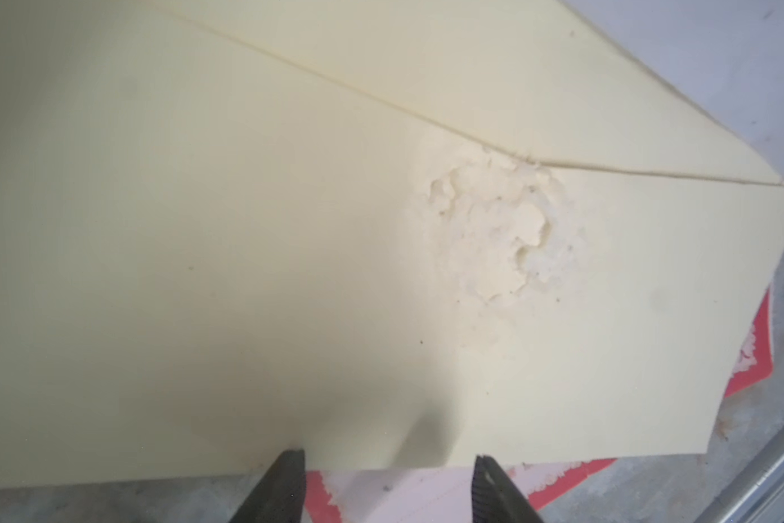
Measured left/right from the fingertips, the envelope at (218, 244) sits 1.4 inches to the left.
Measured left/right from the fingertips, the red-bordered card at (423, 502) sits 0.5 inches to the right.
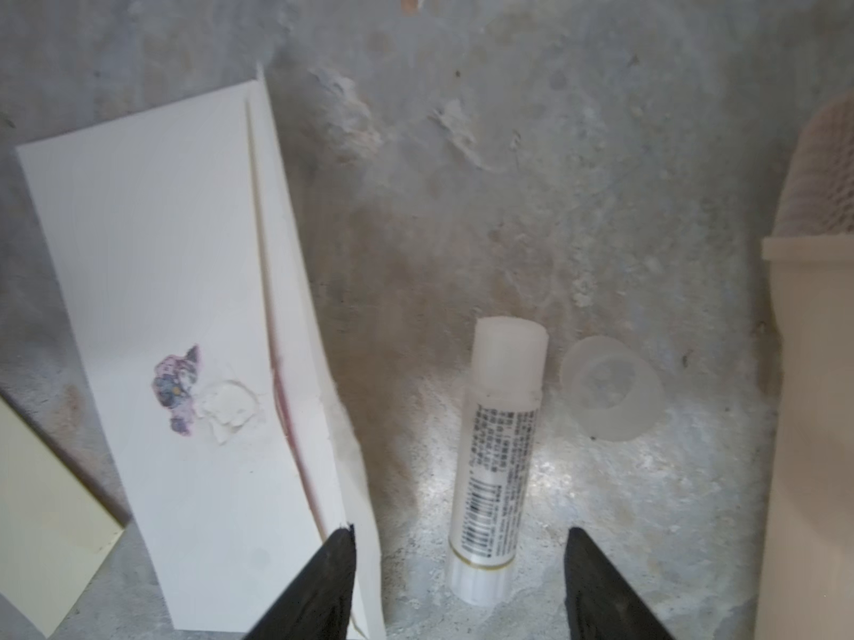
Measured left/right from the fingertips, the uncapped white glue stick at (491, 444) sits 0.6 inches to the right.
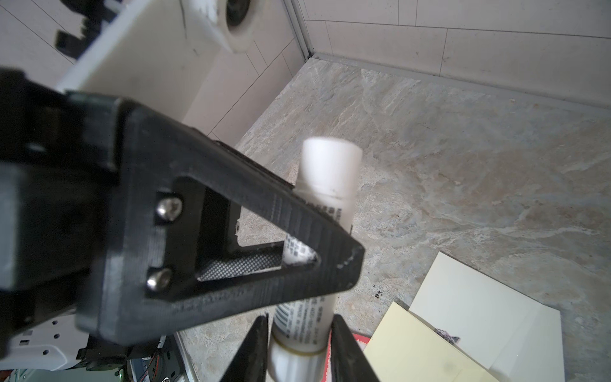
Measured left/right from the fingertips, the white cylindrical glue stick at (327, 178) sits 0.5 inches to the right.
